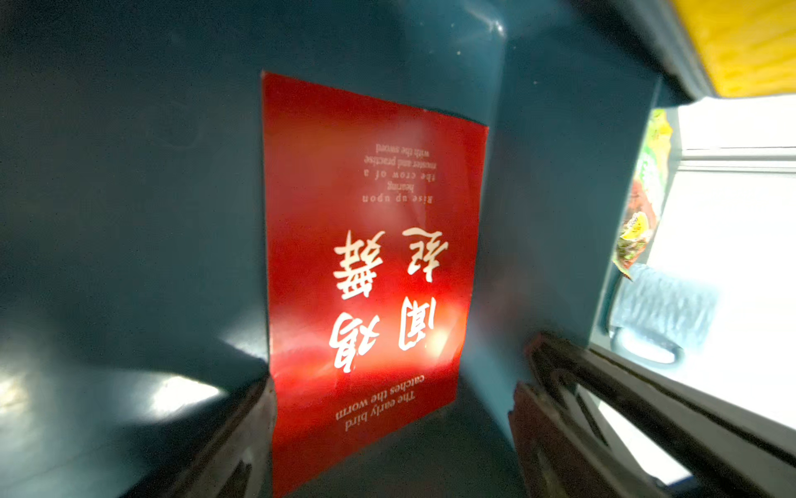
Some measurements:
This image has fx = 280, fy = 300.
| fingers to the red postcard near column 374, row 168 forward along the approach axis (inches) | 1.3 |
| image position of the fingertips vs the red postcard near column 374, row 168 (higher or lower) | lower |
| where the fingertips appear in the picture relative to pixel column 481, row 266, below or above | below |
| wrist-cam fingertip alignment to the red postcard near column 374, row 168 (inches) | left 0.3, up 2.6 |
